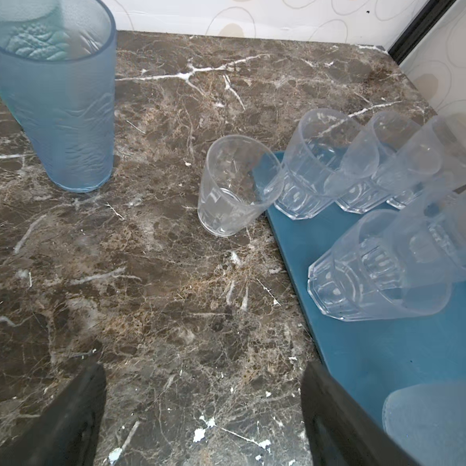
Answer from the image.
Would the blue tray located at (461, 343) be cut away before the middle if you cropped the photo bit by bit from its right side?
yes

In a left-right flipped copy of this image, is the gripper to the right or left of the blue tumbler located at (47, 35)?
left

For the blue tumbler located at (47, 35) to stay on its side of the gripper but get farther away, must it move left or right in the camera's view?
left

